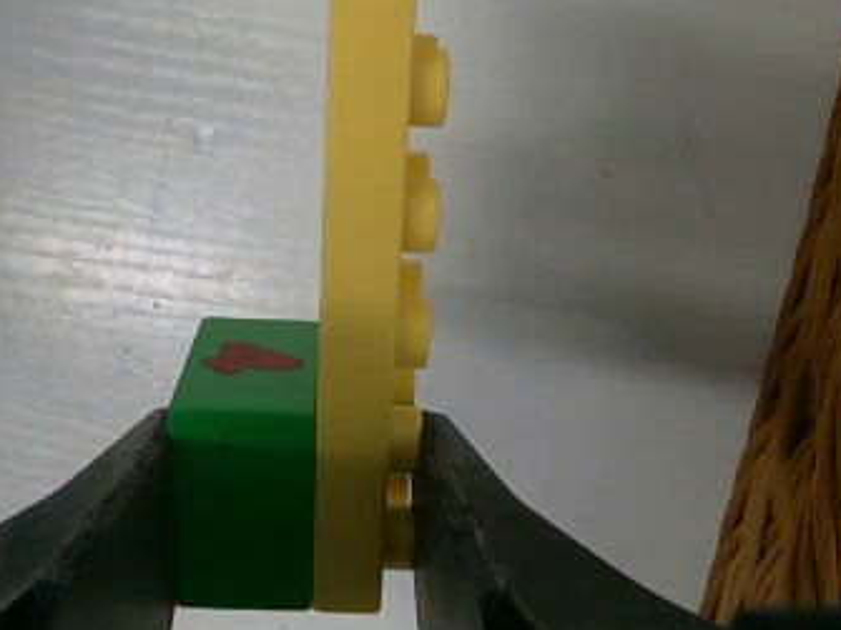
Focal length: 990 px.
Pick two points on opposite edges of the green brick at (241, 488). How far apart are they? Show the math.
Physical span ~ 4.4 cm
Edges: (239, 605), (244, 319)
Span in pixels = sqrt((244 - 239)**2 + (605 - 319)**2) = 286 px
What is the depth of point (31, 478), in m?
0.247
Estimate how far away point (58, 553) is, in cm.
9.0
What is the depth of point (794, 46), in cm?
19.6
